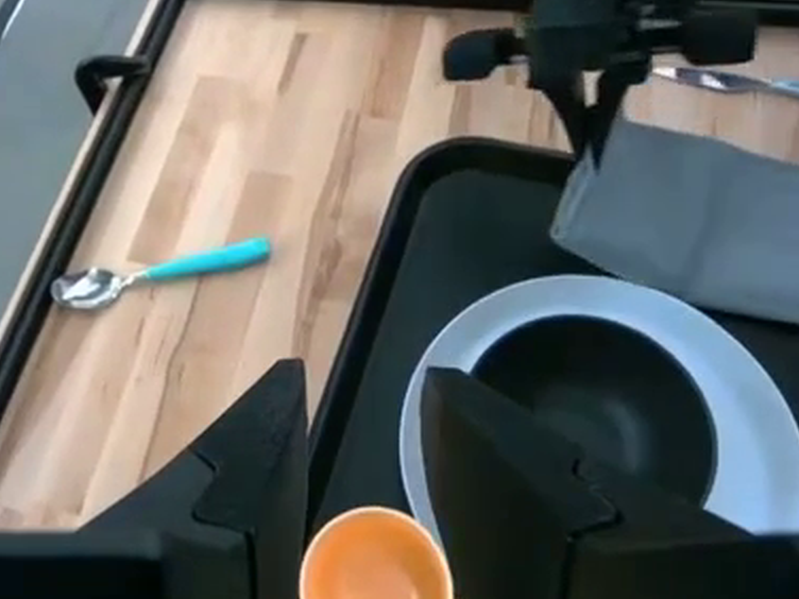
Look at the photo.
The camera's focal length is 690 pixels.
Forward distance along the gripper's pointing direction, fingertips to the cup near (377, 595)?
22.0 cm.

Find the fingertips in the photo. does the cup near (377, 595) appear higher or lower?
Lower.

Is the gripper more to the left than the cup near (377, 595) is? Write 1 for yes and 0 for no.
1

